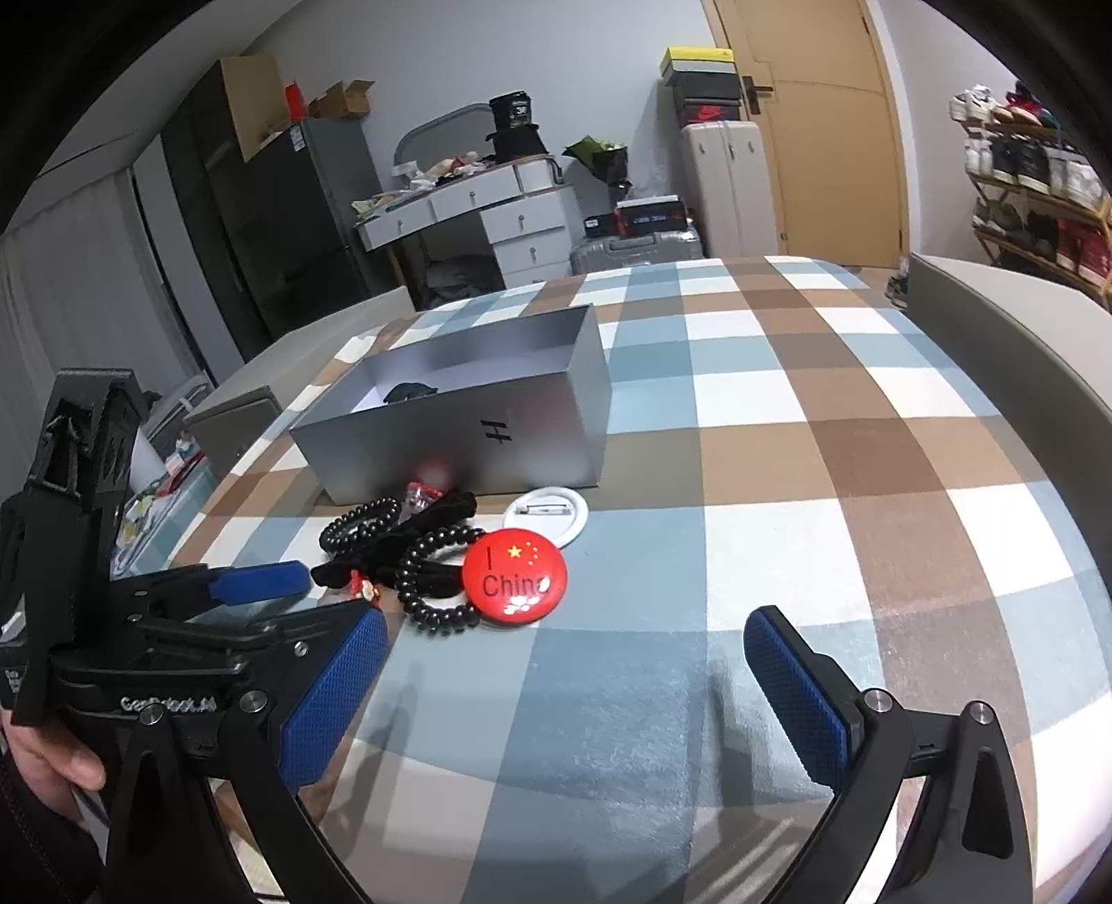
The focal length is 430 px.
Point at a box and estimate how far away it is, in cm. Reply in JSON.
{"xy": [519, 412], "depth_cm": 18.7}
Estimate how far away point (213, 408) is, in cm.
52.1
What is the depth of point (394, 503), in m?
0.22
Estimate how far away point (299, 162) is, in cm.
126.8
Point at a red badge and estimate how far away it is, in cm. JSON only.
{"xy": [515, 572], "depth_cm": 16.5}
